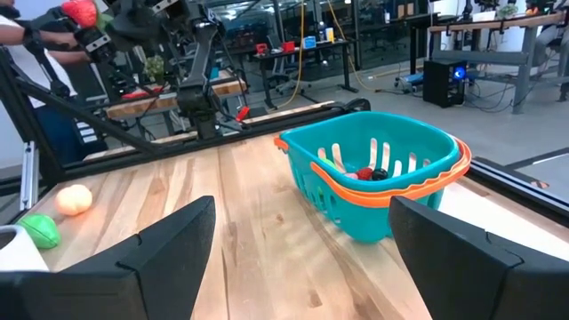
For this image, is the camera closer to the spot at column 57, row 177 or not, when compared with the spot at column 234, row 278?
no
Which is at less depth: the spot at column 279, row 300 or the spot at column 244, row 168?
the spot at column 279, row 300
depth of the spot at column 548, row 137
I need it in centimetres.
229.6 centimeters
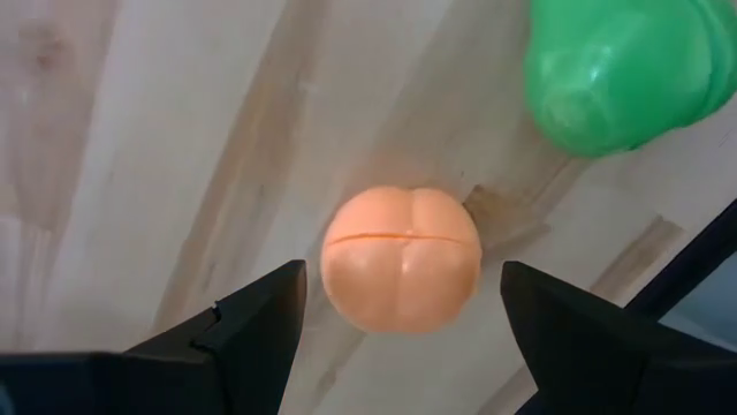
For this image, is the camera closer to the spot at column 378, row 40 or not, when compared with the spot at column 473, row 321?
yes
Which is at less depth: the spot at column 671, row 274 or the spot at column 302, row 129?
the spot at column 302, row 129
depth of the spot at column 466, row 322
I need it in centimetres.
18.4 centimeters
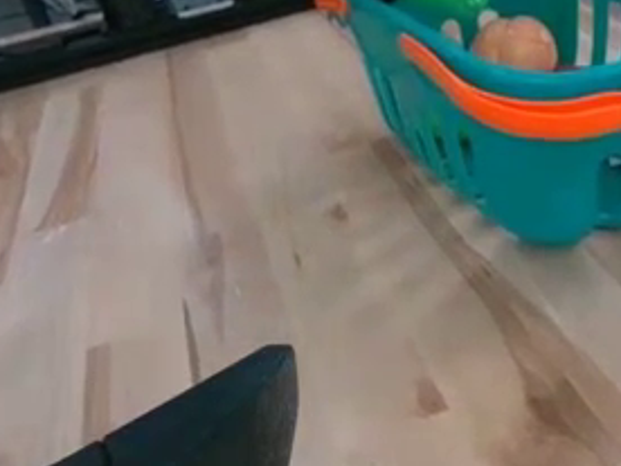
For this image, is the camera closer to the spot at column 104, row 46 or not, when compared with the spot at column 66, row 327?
no
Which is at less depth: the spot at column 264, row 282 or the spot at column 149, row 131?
the spot at column 264, row 282
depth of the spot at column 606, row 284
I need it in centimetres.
28.9 centimeters
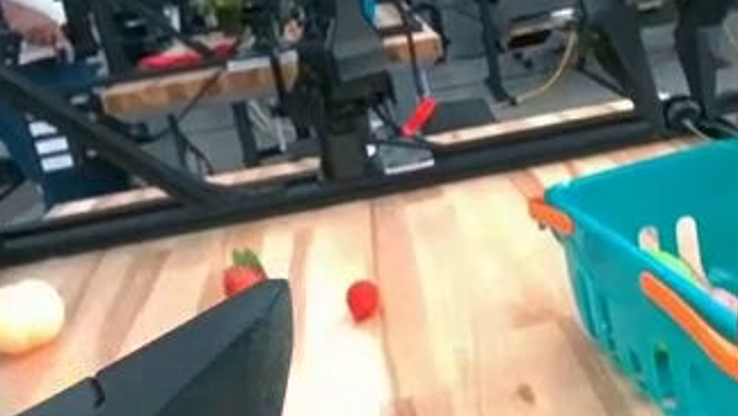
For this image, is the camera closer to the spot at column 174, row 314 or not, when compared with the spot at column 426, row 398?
no
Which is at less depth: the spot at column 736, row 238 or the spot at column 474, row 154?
the spot at column 736, row 238
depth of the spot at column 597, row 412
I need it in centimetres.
37.6 centimeters
